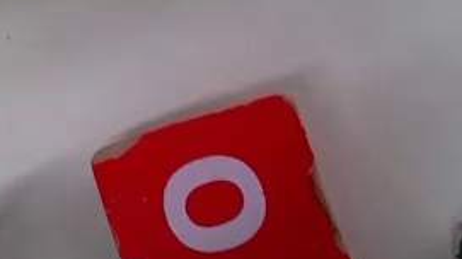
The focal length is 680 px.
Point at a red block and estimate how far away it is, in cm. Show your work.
Location: (219, 215)
Edges: (122, 255), (321, 191)
Span in pixels = sqrt((321 - 122)^2 + (255 - 191)^2) = 209 px
Real span: about 3.1 cm
Distance = focal length * real span / span in pixels = 680 * 3.1 / 209 = 10.1 cm
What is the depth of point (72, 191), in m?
0.11
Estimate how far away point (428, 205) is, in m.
0.11
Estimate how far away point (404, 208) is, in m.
0.11
